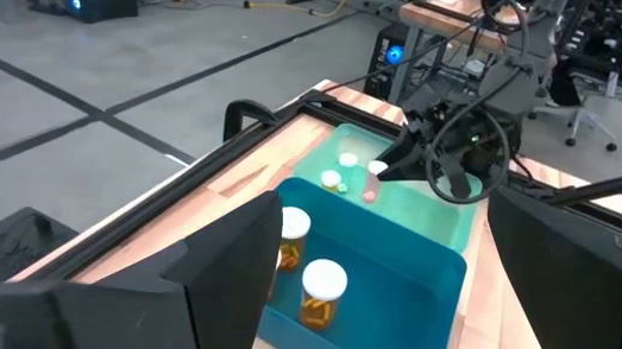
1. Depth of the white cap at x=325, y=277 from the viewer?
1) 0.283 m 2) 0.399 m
2) 0.399 m
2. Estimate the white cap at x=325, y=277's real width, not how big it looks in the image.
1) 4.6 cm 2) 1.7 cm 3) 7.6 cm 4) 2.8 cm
1) 4.6 cm
